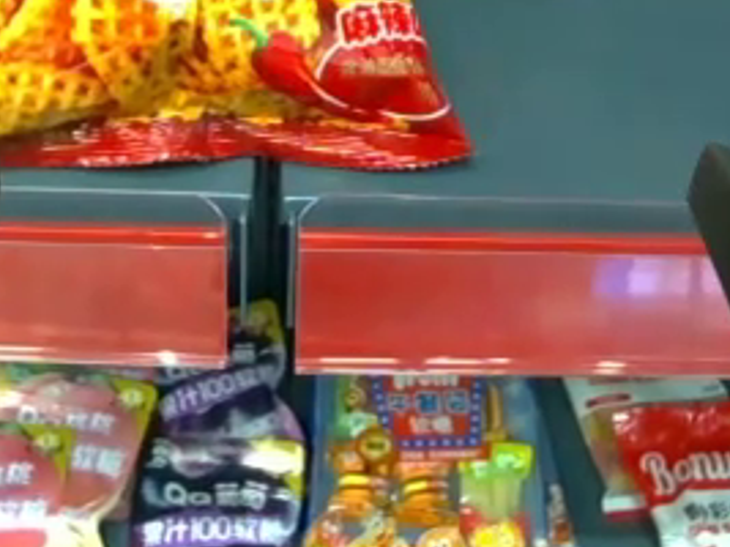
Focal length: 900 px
Tell me if point (86,242) is farther away than point (663,15). No.
Tell me if point (321,250) is farther away than point (605,422). No.
Tell me if point (176,302) is farther away than point (12,438). No.
